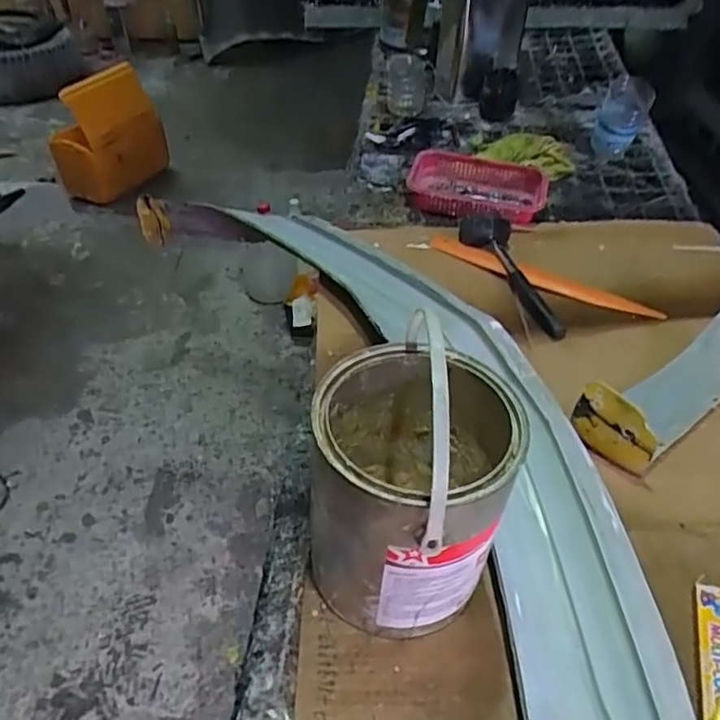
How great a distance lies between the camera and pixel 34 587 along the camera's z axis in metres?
1.332

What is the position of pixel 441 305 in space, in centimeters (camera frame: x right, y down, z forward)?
(10.8, -7.3, 83.6)

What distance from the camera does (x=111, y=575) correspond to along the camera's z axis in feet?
4.466

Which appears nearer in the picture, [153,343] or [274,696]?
[274,696]

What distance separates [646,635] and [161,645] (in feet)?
3.342

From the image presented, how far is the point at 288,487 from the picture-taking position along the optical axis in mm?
673

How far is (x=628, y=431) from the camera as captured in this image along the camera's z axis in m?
0.673

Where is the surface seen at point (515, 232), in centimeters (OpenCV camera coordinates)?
(25.0, -20.5, 101.4)

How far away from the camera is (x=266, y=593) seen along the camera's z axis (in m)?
0.588

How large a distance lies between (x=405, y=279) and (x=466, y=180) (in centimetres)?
37.2

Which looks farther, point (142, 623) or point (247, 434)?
point (247, 434)

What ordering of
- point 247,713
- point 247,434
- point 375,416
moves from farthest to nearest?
point 247,434 > point 375,416 > point 247,713

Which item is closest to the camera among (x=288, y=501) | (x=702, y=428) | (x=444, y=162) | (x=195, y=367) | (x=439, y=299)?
(x=288, y=501)

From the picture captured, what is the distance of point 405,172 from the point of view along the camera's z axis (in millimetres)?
1152

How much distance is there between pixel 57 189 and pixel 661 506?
220.2cm

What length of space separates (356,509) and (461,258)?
629 mm

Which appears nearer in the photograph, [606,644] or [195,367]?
[606,644]

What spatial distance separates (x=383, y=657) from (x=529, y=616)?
13.5cm

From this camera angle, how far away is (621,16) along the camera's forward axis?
1807mm

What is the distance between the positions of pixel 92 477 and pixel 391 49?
51.53 inches

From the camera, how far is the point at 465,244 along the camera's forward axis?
0.999m

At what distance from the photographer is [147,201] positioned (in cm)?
102.5

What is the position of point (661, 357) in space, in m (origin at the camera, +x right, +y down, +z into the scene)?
(0.400, -0.004, 0.836)
